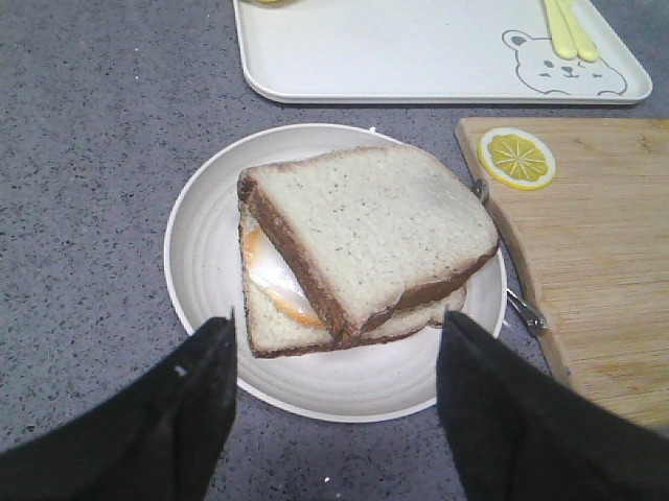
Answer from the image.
Can you work out the 3D position of the sandwich relative to the camera? Please use x right, y down, z forward and give the numbers in millimetres. (21, 4, 275)
